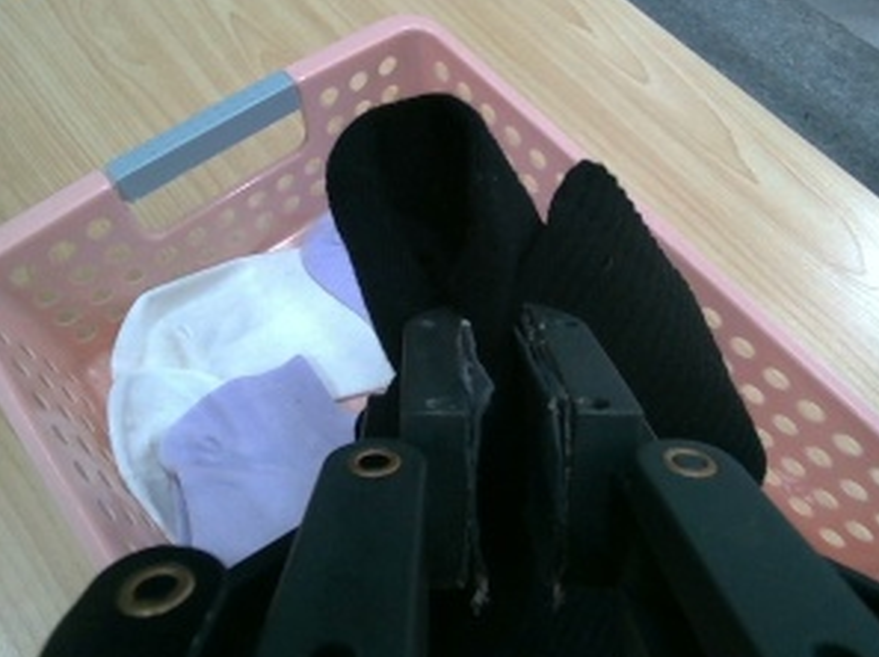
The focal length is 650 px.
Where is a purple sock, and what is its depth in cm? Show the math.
Position in the image: (244, 448)
Endpoints: (188, 515), (327, 392)
Apparent span = √((327 − 188)² + (515 − 392)²) = 186 px
Real span ≈ 7.4 cm
Distance from the camera = focal length × real span ÷ apparent span = 650 × 7.4 ÷ 186 = 25.9 cm
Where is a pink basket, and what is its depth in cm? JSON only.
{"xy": [45, 285], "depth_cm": 23.8}
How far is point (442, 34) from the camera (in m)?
0.271
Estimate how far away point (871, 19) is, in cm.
127.9
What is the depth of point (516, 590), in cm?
9.0
